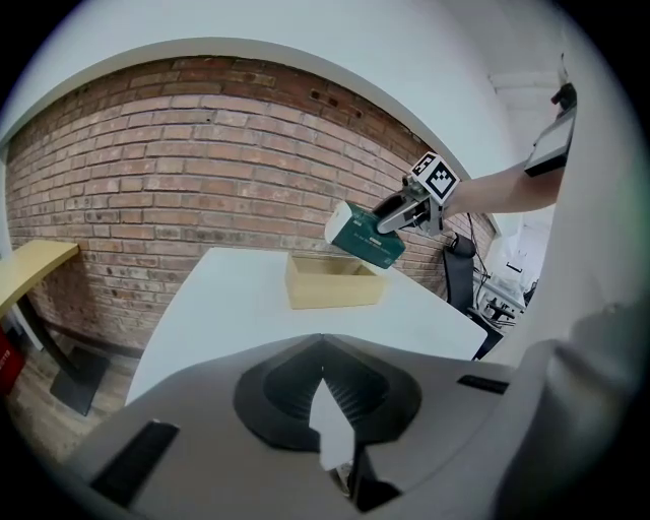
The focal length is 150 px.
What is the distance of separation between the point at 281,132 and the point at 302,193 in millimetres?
233

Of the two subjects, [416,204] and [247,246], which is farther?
[247,246]

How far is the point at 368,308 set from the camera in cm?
36.7

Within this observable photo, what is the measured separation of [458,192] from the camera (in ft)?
0.768

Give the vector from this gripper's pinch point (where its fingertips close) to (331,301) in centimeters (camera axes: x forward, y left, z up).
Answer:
(22.0, -1.0, -3.6)

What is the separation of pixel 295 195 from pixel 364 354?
567mm

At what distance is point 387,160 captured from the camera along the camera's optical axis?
0.614 meters

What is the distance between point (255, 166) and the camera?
45.0 cm

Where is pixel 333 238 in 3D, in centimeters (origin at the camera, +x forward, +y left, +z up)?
(29.5, -1.9, 4.4)

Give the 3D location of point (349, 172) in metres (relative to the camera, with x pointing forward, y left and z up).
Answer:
(0.579, -0.109, 0.367)

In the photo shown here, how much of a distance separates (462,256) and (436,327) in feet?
3.824

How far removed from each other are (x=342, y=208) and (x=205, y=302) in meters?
0.336

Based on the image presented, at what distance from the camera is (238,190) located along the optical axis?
46.1cm

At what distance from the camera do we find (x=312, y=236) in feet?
2.073

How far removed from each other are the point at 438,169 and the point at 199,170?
652 mm

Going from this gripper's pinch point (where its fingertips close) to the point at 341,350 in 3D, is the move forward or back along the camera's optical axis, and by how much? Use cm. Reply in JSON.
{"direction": "back", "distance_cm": 2.3}

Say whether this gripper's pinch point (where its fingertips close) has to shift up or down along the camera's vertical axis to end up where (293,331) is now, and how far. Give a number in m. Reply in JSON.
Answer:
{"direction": "down", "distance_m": 0.071}

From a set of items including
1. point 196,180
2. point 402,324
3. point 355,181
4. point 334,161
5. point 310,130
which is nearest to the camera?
point 402,324

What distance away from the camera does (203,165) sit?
381 millimetres

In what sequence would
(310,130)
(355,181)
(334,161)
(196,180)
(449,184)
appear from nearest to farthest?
(449,184) < (196,180) < (310,130) < (334,161) < (355,181)

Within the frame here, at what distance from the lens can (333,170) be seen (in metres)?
0.552

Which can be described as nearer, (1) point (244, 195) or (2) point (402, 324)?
(2) point (402, 324)

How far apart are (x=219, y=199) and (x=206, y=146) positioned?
0.619 ft

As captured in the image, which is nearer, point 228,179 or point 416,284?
point 228,179

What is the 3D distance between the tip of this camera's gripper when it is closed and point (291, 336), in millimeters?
164

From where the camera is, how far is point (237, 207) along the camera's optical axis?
0.482 meters

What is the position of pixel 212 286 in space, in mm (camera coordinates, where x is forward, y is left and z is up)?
(303, 252, -60)
